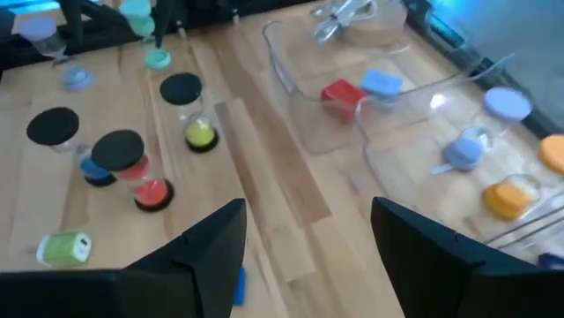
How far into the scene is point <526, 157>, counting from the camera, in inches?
about 14.9 inches
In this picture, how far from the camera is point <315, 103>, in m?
about 0.437 meters
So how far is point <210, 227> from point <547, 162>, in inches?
about 12.3 inches
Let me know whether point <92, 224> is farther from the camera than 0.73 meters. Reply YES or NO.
NO
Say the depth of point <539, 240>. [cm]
about 31.4 centimeters
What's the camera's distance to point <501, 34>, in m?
about 0.484 meters
